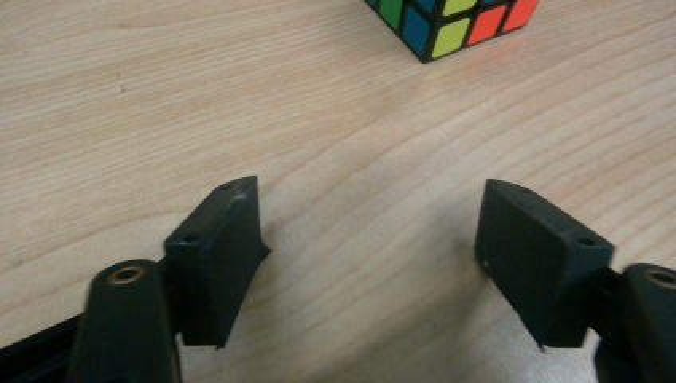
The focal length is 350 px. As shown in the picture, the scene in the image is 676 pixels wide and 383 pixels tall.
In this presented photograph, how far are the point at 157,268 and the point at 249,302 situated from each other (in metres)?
0.04

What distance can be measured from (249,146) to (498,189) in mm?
82

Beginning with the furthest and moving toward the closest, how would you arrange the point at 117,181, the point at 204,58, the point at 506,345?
the point at 204,58 → the point at 117,181 → the point at 506,345

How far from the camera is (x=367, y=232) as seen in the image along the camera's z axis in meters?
0.11

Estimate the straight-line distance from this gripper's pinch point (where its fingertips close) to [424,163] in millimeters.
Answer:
27

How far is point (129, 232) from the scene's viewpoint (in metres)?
0.11

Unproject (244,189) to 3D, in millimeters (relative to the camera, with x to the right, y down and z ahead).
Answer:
(-23, -1, 84)

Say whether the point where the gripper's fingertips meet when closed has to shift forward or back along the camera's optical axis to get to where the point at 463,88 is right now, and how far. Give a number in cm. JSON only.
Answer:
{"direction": "forward", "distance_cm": 2.3}

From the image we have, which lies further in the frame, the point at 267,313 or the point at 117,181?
the point at 117,181

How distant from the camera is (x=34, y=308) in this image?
0.312ft

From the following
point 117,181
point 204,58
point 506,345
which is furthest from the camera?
point 204,58

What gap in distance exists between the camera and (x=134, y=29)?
15.3 cm

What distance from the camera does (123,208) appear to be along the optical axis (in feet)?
0.36

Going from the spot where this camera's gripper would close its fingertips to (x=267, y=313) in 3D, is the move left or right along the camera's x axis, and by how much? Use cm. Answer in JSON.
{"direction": "left", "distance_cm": 2.9}

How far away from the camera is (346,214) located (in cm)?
11.0

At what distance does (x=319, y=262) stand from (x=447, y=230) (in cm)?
4.1

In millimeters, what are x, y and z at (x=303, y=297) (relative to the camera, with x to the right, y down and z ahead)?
(-10, 30, 98)

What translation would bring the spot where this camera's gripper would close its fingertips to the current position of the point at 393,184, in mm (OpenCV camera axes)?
(9, -10, 2)

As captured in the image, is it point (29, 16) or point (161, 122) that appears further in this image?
point (29, 16)

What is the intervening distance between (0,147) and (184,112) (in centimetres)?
6.3

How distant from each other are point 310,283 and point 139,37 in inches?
5.22

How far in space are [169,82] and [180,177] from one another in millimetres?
47

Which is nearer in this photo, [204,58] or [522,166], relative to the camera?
[522,166]

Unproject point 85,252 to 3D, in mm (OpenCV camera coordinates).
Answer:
(-76, 18, 103)

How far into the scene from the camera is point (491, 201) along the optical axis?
0.08m

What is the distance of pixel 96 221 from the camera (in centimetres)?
10.8

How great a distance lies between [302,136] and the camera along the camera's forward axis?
12.5cm
